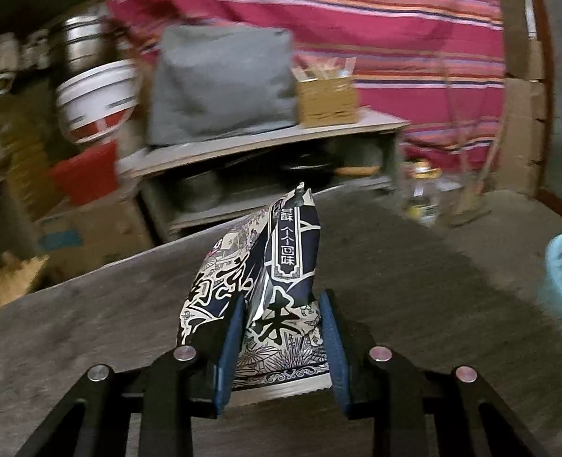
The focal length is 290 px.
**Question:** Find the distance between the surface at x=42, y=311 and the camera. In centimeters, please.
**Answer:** 31.1 centimeters

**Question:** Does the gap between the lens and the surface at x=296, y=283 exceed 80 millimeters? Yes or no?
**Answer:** yes

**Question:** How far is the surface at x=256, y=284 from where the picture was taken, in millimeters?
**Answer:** 117 millimeters

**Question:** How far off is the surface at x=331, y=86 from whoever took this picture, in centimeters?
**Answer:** 71.5 centimeters

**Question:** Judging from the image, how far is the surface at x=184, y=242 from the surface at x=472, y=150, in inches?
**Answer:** 59.3 inches

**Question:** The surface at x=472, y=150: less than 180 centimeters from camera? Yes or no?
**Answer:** yes

